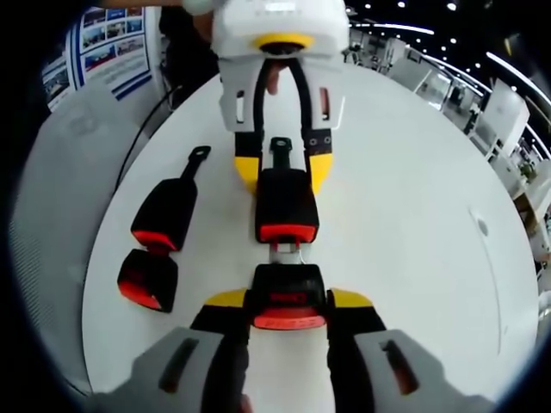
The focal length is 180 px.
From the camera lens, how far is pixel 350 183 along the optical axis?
0.202m

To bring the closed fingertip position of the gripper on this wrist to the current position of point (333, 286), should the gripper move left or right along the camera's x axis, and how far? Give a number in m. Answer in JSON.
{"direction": "right", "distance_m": 0.038}

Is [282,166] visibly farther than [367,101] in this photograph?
No

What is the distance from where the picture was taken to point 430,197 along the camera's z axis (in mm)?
200

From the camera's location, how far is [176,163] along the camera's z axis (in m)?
0.213

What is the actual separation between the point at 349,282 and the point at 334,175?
12.4 cm

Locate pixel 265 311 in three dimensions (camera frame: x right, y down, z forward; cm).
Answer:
(-1.0, 6.3, 10.1)

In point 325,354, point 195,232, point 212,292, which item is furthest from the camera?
point 195,232

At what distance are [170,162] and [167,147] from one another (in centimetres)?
4.7

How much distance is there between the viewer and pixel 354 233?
16.4 cm

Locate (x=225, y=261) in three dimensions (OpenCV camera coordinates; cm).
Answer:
(-4.6, 4.3, 14.3)

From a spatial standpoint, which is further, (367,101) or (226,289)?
(367,101)

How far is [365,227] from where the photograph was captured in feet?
0.551

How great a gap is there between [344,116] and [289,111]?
11.2cm

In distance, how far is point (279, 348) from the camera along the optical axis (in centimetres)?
10.5

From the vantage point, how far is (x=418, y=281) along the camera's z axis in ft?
0.436

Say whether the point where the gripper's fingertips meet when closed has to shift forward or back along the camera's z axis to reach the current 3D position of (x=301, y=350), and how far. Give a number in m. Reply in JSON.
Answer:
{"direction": "back", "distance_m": 0.021}

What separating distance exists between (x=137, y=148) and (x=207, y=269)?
0.909 ft

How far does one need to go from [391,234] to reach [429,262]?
6.0cm

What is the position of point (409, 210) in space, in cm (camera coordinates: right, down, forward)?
(15.7, -0.1, 18.4)

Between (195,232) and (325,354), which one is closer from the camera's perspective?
(325,354)

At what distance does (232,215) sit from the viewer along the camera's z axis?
170 mm

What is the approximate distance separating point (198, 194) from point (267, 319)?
0.144 metres

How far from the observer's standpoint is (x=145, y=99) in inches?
51.49

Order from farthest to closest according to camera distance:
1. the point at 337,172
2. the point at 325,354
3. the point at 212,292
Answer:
1. the point at 337,172
2. the point at 212,292
3. the point at 325,354

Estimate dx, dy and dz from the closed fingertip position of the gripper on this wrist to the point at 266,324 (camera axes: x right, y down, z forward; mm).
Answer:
(-14, 13, -23)

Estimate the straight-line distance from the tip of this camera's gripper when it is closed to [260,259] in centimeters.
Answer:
3.7
